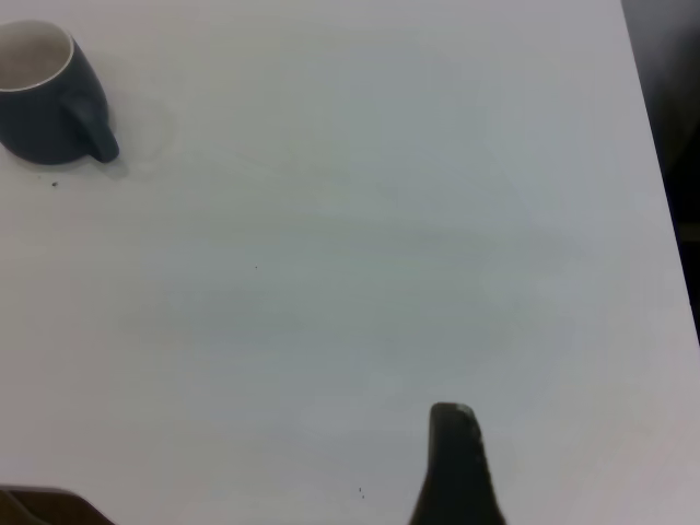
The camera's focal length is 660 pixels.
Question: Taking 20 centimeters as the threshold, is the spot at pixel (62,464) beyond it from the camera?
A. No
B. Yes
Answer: B

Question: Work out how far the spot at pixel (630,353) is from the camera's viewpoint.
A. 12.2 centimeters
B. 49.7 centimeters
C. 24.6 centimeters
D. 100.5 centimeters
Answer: B

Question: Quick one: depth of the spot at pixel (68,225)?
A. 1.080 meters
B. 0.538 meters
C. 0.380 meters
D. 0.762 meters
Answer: B

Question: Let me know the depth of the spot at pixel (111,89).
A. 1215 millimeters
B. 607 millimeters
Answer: B

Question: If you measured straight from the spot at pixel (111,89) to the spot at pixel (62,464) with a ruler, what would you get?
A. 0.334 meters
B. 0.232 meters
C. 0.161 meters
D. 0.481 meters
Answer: A

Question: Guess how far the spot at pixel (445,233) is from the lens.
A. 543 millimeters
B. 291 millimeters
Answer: A

